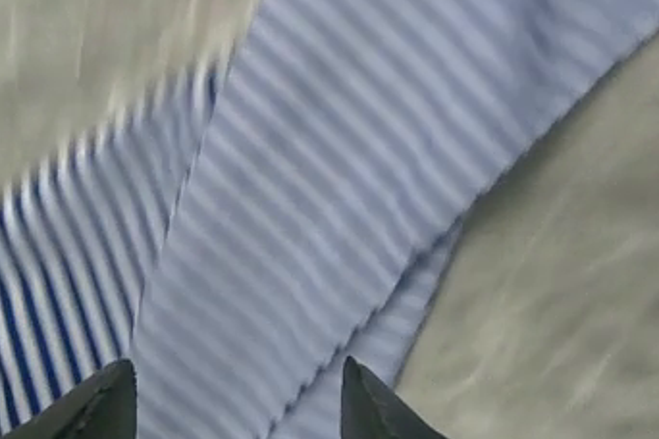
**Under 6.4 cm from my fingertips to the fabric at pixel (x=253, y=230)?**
no

